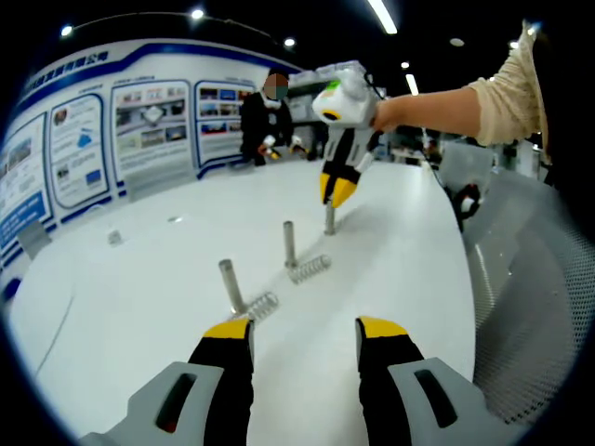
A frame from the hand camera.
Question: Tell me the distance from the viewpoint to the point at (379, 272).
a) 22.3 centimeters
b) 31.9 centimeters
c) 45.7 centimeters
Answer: a

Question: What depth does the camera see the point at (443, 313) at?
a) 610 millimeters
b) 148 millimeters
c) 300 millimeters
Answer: b

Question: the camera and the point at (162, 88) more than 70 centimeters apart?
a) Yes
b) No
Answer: a

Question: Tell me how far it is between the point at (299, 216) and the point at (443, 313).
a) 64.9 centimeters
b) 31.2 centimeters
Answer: b

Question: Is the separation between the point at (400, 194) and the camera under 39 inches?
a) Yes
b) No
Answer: a

